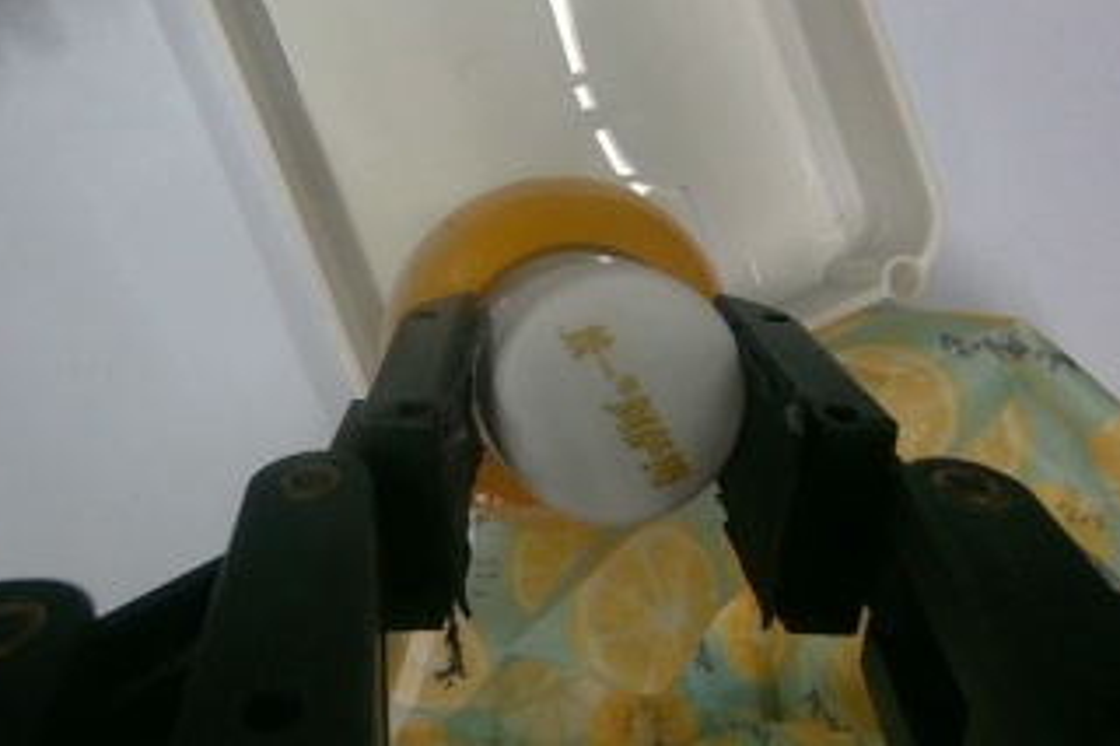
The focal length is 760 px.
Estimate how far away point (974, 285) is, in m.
0.305
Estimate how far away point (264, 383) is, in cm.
26.6
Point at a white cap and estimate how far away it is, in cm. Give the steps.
Pixel: (614, 387)
Edge pixels: (614, 257), (614, 523)
Span in pixels = 523 - 257 = 266 px
Physical span ≈ 3.2 cm
Distance = focal length · physical span / span in pixels = 760 · 3.2 / 266 = 9.1 cm
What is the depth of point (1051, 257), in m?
0.310
